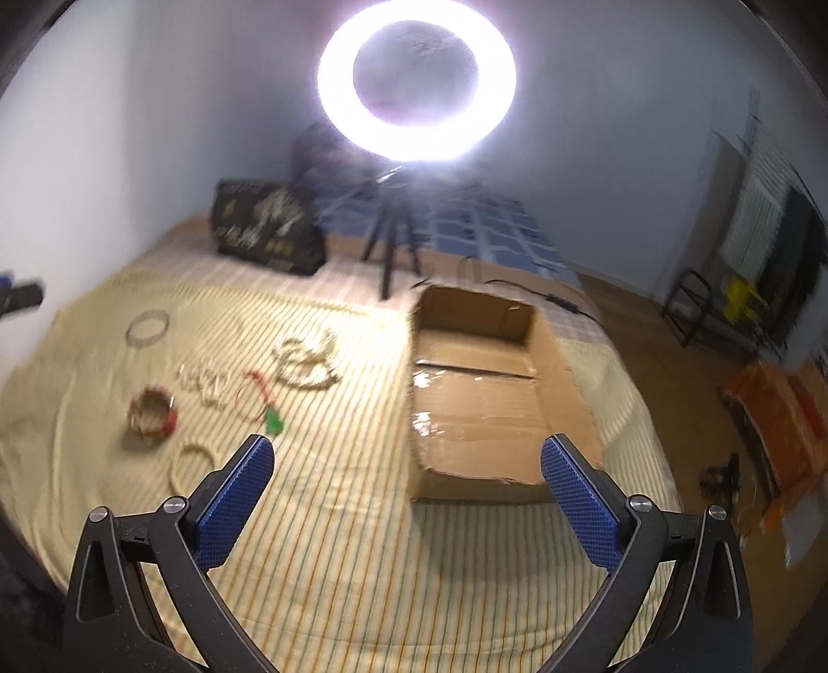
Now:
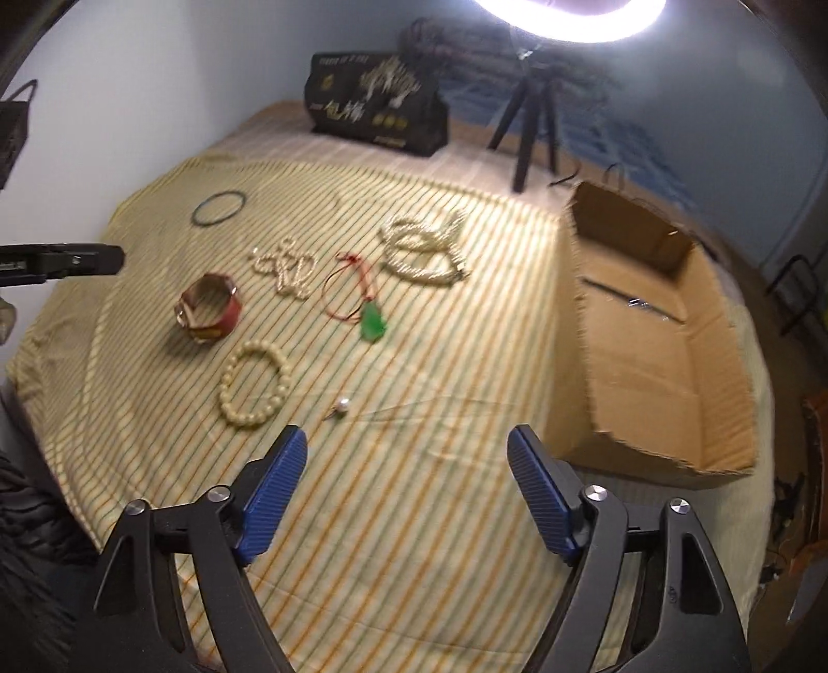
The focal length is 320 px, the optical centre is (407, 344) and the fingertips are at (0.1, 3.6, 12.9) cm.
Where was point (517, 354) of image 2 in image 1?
[380, 430]
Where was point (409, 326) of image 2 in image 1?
[300, 421]
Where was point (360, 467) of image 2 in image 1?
[279, 520]
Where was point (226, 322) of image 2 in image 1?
[168, 426]
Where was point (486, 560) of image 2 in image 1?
[382, 575]
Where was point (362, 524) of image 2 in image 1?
[286, 559]
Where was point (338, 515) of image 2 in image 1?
[269, 555]
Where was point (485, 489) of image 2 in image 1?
[369, 525]
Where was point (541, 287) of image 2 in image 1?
[398, 377]
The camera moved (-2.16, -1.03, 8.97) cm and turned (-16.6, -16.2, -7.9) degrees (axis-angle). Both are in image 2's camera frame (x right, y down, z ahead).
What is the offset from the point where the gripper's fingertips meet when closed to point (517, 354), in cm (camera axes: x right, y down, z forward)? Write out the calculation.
Match in image 1: (380, 430)
Lens distortion: too large to triangulate
Estimated depth ~ 21.4 cm
Right of the camera ~ 7.7 cm
Down from the camera ~ 0.7 cm
From the fingertips = (right, down, depth) - fingertips = (7.7, 0.7, 21.4) - (0.1, 3.6, 12.9) = (7.6, -2.9, 8.5) cm
If I closed now, would that point be between the fingertips? no
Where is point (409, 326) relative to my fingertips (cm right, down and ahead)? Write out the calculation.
Match in image 1: (300, 421)
Lens distortion: too large to triangulate
Estimated depth ~ 22.4 cm
Right of the camera = (x - centre x) * depth / focal length = (409 - 407) * 22.4 / 320 = 0.1 cm
Down from the camera = (y - centre y) * depth / focal length = (326 - 344) * 22.4 / 320 = -1.3 cm
From the fingertips = (right, down, depth) - fingertips = (0.1, -1.3, 22.4) - (0.1, 3.6, 12.9) = (0.0, -4.9, 9.5) cm
If I closed now, would that point be between the fingertips? no
